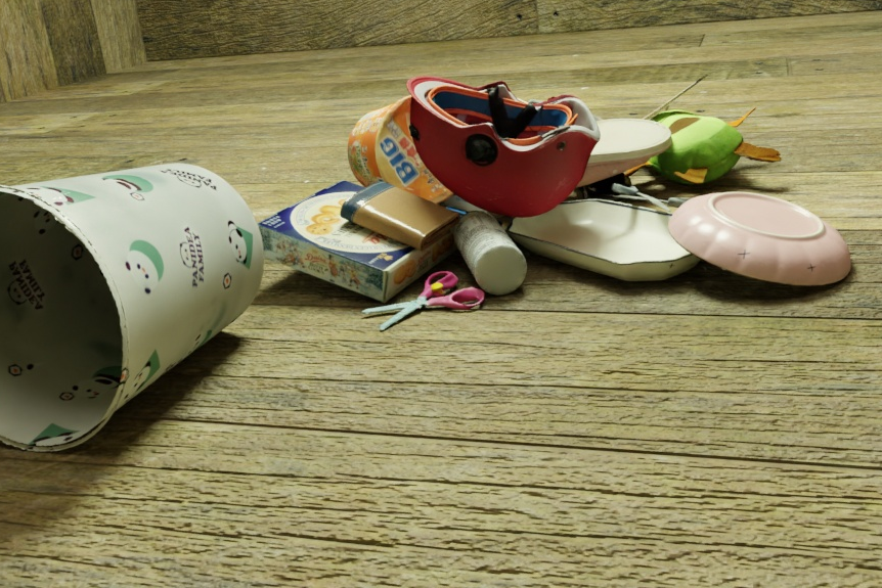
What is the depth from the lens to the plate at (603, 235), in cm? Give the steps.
Edges: (513, 219), (695, 264)
Real size across the view ~ 21.9 cm
Size in the image = sqrt((695 - 513)**2 + (264 - 219)**2) = 187 px
Focal length ~ 940 px
Depth = focal length * real size / size in the image = 940 * 21.9 / 187 = 110.1 cm
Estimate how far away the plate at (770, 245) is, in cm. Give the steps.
Edges: (669, 220), (851, 259)
Real size across the view ~ 19.9 cm
Size in the image = sqrt((851 - 669)**2 + (259 - 220)**2) = 186 px
Depth = focal length * real size / size in the image = 940 * 19.9 / 186 = 100.6 cm
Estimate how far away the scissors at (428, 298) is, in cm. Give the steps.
Edges: (364, 316), (481, 289)
Real size across the view ~ 12.8 cm
Size in the image = sqrt((481 - 364)**2 + (316 - 289)**2) = 120 px
Depth = focal length * real size / size in the image = 940 * 12.8 / 120 = 100.3 cm
